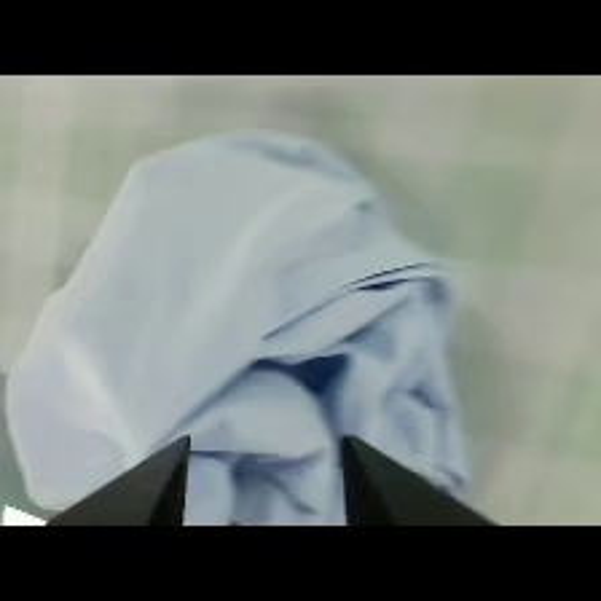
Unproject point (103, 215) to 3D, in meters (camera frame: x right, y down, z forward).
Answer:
(-0.095, -0.071, 0.372)

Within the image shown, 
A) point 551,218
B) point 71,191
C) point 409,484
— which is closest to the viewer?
point 409,484

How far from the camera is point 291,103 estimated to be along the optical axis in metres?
0.30

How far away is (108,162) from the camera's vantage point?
0.36 metres

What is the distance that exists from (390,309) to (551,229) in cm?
7.8

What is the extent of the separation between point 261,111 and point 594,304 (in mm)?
181

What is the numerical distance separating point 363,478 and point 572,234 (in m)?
0.16

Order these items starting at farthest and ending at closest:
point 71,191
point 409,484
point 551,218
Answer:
point 71,191
point 551,218
point 409,484

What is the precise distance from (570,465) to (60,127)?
0.33m

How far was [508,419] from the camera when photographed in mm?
287

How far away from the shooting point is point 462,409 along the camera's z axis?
0.30m

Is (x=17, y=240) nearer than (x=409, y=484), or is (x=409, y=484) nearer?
(x=409, y=484)

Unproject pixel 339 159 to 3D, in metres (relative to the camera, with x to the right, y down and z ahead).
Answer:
(0.038, -0.085, 0.299)

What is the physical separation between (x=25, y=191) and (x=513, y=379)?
312 mm

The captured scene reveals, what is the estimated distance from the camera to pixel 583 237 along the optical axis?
25.8 cm

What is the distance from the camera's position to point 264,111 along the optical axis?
1.024 ft

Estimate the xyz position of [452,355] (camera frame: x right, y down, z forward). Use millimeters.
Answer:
(91, 10, 293)

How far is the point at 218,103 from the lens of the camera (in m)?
0.32

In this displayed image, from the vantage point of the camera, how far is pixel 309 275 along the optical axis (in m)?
0.30

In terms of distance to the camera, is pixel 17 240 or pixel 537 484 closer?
pixel 537 484

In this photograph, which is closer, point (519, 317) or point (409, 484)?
point (409, 484)

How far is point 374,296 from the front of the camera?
0.30m
